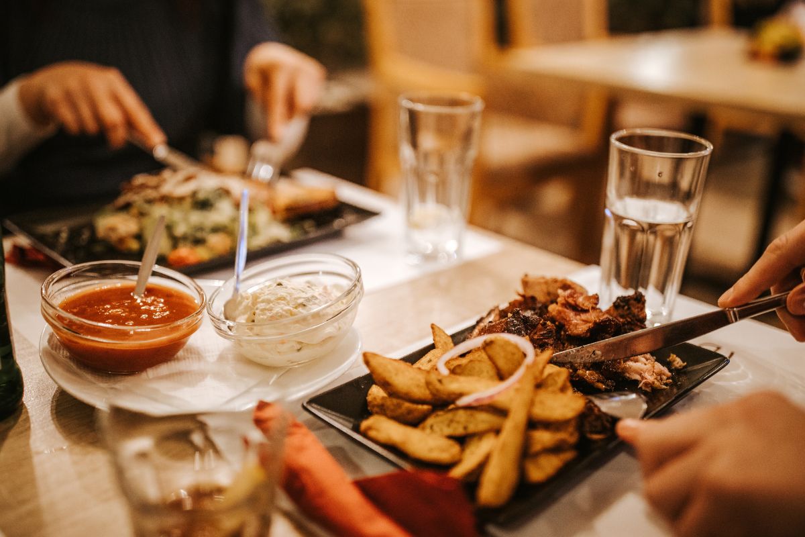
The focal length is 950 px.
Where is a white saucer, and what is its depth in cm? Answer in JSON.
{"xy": [194, 378], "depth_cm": 60.3}
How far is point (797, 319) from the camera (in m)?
0.63
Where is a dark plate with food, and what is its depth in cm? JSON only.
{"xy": [548, 422], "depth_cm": 51.8}
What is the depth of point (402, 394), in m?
0.55
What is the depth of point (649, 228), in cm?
71.0
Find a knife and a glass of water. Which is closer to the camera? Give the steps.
Knife: at (667, 333), depth ≈ 60.0 cm
Glass of water: at (651, 214), depth ≈ 70.9 cm
Comparison: 60.0 < 70.9
Closer: knife
